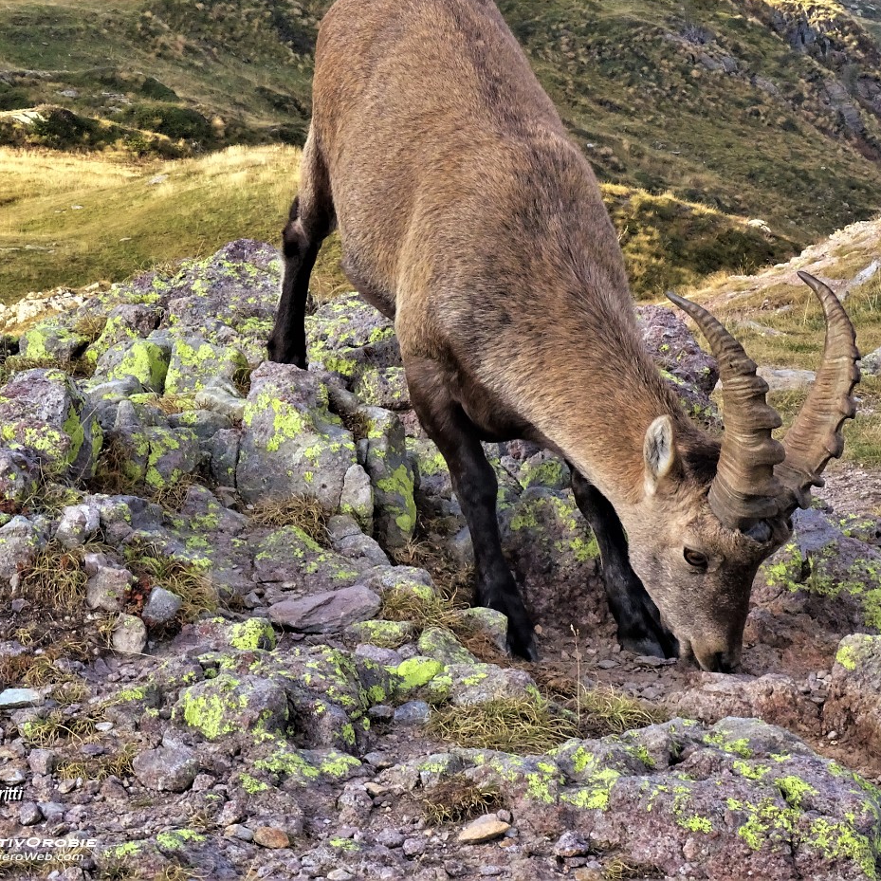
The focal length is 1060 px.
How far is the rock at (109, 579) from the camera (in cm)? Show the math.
Edge pixels: (109, 554), (109, 611)
True size ≈ 33.5 cm
Size in pixels = 611 - 554 = 57 px
Depth = focal length × true size / size in pixels = 1060 × 33.5 / 57 = 623.0 cm
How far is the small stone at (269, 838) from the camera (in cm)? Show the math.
Edge pixels: (253, 836), (291, 838)
True size ≈ 15.9 cm
Size in pixels = √((291 - 253)² + (838 - 836)²) = 38 px
Depth = focal length × true size / size in pixels = 1060 × 15.9 / 38 = 443.5 cm
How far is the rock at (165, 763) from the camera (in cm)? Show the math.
Edge pixels: (132, 766), (198, 766)
True size ≈ 29.3 cm
Size in pixels = 198 - 132 = 66 px
Depth = focal length × true size / size in pixels = 1060 × 29.3 / 66 = 470.6 cm
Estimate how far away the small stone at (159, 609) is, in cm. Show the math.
Edge pixels: (168, 590), (150, 627)
True size ≈ 24.2 cm
Size in pixels = √((168 - 150)² + (627 - 590)²) = 41 px
Depth = focal length × true size / size in pixels = 1060 × 24.2 / 41 = 625.7 cm
